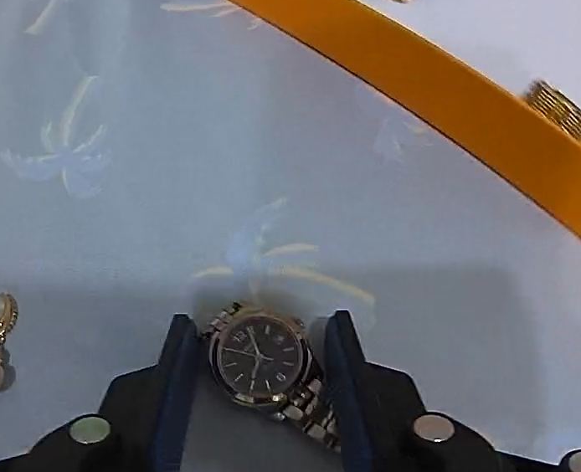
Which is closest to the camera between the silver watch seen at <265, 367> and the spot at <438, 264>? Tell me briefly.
I'd say the silver watch seen at <265, 367>.
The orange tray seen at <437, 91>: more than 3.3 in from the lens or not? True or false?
True.
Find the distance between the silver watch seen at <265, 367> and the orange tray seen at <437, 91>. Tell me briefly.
Roughly 3.8 in in a straight line.
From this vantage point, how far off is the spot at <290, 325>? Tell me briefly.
Somewhere near 4.7 in.
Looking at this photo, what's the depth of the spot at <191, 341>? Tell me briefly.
Estimated at 4.4 in.
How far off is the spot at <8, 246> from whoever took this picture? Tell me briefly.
The spot at <8, 246> sits about 5.5 in away.
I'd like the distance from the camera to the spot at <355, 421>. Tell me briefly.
Around 3.5 in.
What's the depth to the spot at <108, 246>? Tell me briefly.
5.5 in, roughly.
